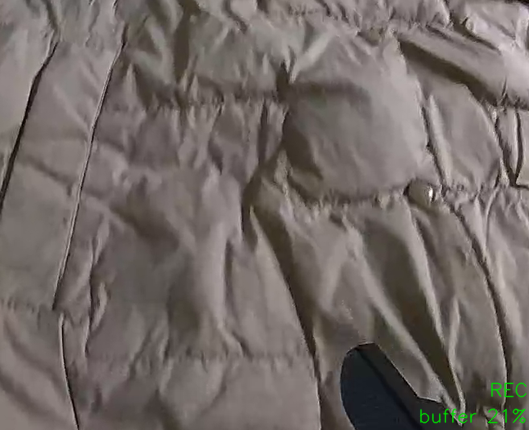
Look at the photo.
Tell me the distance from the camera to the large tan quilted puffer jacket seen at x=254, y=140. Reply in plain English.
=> The camera's distance to the large tan quilted puffer jacket seen at x=254, y=140 comes out to 0.249 metres.
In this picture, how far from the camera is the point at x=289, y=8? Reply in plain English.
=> The point at x=289, y=8 has a depth from the camera of 0.285 metres.
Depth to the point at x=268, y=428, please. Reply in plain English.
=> The point at x=268, y=428 has a depth from the camera of 0.188 metres.
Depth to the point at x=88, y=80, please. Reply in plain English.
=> The estimated depth of the point at x=88, y=80 from the camera is 0.242 metres.
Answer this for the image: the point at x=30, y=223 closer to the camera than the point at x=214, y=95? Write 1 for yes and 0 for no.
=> 1
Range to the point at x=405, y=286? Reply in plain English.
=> Relative to the camera, the point at x=405, y=286 sits at a depth of 0.223 metres.
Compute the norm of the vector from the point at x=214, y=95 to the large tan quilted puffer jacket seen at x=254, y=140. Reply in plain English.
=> Going straight from the point at x=214, y=95 to the large tan quilted puffer jacket seen at x=254, y=140 covers 0.030 metres.
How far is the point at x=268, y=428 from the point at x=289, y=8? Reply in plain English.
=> Between the point at x=268, y=428 and the point at x=289, y=8, the distance is 0.231 metres.
